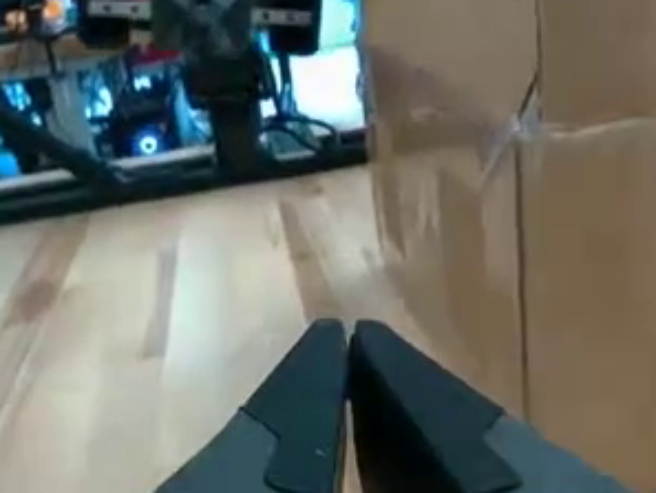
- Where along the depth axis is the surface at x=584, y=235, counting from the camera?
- I'd estimate 24.6 cm.
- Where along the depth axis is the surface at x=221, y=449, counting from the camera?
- 6.6 cm.
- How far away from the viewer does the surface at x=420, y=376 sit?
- Around 8.5 cm.
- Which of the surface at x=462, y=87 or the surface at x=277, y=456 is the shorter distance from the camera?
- That would be the surface at x=277, y=456.
